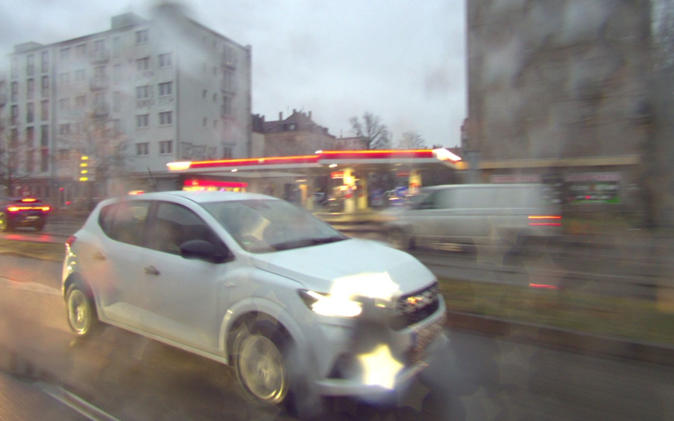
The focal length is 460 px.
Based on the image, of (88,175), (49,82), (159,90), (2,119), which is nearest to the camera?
(88,175)

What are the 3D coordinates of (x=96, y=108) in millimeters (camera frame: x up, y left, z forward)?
(10497, 25531, 45920)

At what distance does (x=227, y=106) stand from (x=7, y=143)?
28.1 metres

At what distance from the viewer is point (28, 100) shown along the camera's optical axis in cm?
4988

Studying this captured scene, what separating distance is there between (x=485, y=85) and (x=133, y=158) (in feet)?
110

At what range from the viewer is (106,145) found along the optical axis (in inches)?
1789

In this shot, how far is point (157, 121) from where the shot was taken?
42820mm

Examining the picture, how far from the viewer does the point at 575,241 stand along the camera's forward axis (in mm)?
12647

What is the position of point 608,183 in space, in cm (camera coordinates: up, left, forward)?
(210, -2042, 3717)

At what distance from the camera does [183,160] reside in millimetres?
42467

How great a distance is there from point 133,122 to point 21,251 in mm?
36974

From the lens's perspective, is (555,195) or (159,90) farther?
(159,90)

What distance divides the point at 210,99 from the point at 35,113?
21938 millimetres

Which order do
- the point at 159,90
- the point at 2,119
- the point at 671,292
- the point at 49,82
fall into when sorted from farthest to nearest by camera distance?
the point at 2,119 → the point at 49,82 → the point at 159,90 → the point at 671,292

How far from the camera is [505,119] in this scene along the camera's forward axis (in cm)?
3954

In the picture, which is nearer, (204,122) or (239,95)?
(204,122)

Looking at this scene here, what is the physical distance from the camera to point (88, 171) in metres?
36.4

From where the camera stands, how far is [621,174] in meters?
36.9

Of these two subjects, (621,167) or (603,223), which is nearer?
(603,223)

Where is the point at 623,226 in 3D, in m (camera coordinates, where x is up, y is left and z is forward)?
(-0.54, -11.11, 19.35)

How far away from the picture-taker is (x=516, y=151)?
129 ft

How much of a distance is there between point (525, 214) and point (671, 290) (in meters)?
10.1

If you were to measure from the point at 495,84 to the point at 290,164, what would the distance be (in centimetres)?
1859
